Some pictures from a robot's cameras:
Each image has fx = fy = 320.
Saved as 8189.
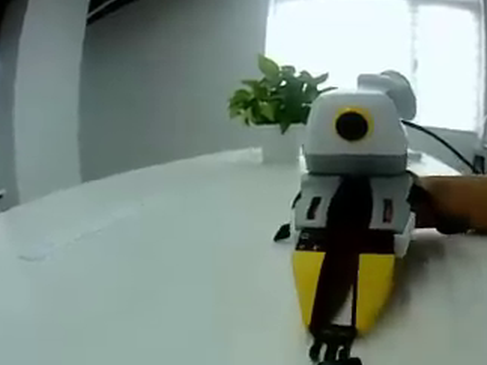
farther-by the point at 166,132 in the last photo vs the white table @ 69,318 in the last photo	2658 millimeters
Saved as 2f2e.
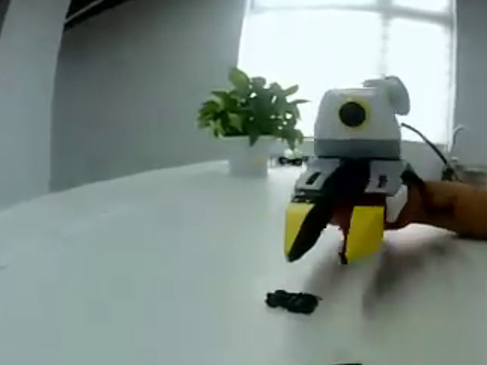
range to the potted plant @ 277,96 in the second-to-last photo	998 millimeters
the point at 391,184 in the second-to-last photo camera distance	220 millimeters
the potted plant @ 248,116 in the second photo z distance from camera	991 millimeters
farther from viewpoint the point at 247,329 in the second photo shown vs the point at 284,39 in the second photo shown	the point at 284,39 in the second photo shown
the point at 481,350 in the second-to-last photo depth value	115 millimeters
